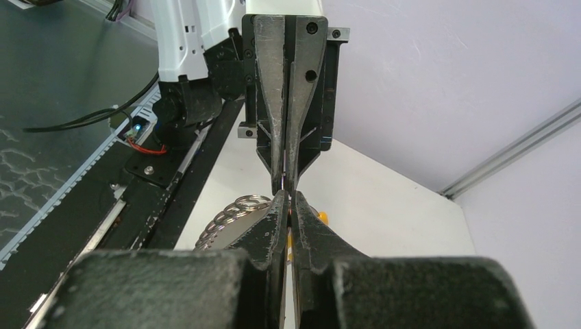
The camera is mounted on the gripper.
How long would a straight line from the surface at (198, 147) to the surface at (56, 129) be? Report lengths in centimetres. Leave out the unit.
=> 21.2
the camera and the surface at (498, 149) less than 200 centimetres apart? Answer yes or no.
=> Yes
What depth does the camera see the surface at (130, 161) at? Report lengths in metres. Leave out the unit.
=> 0.460
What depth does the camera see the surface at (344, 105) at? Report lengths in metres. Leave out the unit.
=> 0.781
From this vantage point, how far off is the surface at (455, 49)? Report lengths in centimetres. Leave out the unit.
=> 64.3
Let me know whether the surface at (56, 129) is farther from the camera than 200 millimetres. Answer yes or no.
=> Yes
